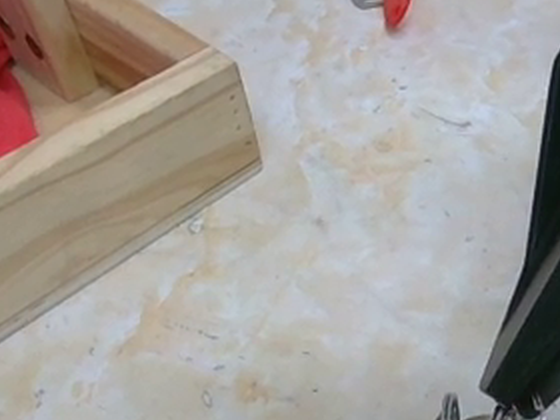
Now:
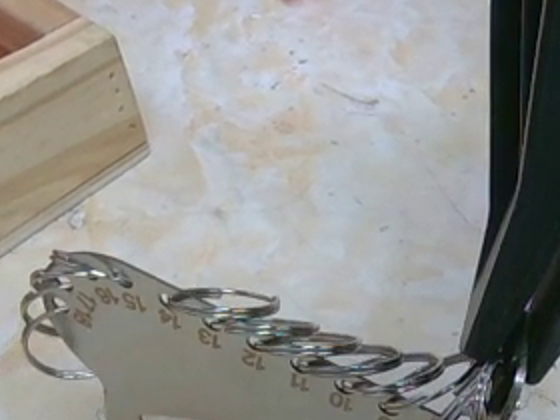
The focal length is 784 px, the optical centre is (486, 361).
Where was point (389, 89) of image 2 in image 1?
[481, 112]
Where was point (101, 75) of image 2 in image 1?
[222, 97]
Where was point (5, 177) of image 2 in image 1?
[137, 185]
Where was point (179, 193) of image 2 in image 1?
[285, 203]
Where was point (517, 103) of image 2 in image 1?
moved
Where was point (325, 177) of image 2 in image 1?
[417, 191]
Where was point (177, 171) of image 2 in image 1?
[284, 184]
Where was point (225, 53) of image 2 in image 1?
[333, 80]
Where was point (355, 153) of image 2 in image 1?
[446, 170]
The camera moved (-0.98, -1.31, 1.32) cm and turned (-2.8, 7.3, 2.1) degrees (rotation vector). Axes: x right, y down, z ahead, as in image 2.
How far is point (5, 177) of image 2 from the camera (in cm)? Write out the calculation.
Same point in image 1: (137, 185)
Lens distortion: too large to triangulate
Depth: about 25.2 cm
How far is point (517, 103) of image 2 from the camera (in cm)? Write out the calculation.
Same point in image 1: it moved, so can't triangulate
Depth: about 15.0 cm
